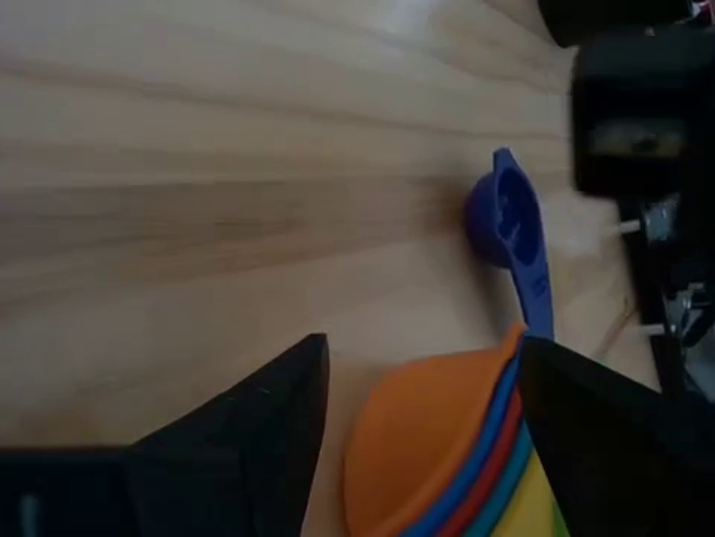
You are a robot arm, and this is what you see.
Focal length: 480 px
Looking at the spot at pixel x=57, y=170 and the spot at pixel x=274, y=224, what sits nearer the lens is the spot at pixel x=57, y=170.
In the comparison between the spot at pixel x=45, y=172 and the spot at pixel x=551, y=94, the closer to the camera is the spot at pixel x=45, y=172.
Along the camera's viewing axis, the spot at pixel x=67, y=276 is 105 mm out.
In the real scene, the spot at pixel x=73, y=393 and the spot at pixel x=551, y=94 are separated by 406 mm, point to point.
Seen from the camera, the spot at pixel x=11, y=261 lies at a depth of 98 mm.
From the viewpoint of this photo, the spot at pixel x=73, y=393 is 102 mm away.
